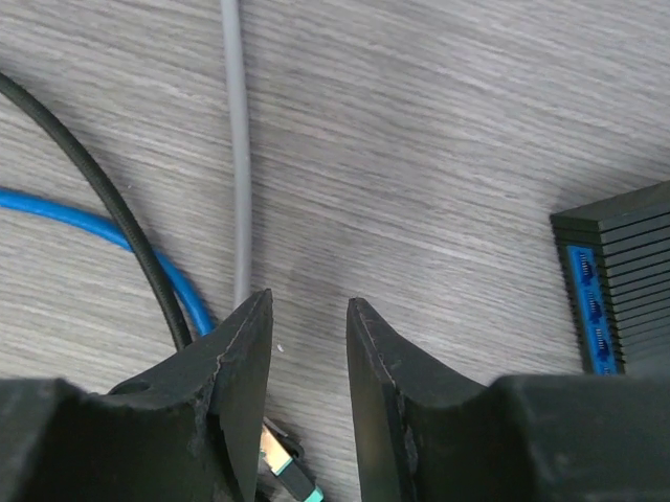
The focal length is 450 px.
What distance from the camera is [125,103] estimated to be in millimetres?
158

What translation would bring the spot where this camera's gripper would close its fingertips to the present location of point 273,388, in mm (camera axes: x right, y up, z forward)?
(-14, -36, 26)

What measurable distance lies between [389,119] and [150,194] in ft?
0.30

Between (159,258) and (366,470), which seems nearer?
(366,470)

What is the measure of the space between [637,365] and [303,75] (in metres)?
0.15

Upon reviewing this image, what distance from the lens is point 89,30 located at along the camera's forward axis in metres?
0.15

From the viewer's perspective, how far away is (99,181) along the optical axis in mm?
151

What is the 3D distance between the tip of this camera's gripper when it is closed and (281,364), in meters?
0.04

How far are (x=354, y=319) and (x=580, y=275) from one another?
0.319 feet

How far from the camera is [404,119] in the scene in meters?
0.17

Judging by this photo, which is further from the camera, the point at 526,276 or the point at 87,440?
the point at 526,276

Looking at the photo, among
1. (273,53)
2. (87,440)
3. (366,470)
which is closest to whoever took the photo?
(87,440)

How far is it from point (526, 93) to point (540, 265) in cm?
6.5

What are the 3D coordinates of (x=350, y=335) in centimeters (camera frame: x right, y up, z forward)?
(0.4, -2.4, 12.9)

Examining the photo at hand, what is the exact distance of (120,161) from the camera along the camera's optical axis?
160mm

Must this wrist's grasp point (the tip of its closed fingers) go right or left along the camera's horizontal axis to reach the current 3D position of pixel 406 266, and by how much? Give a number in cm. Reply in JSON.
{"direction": "right", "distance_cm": 3.7}

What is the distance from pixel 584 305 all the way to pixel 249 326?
0.13 metres

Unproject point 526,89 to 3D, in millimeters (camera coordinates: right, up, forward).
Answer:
(70, 60, 170)

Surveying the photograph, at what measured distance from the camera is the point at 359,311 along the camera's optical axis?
0.405ft

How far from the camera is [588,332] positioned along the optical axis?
0.566ft

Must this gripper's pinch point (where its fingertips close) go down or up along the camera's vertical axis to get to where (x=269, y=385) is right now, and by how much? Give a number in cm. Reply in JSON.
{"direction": "down", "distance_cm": 3.5}

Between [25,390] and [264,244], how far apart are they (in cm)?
13.6

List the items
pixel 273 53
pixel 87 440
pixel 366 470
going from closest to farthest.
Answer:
pixel 87 440 < pixel 366 470 < pixel 273 53

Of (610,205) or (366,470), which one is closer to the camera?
(366,470)

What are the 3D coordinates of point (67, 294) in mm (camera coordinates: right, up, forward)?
(-100, -16, 164)

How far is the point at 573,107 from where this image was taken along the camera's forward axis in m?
0.17

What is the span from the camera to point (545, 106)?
0.17m
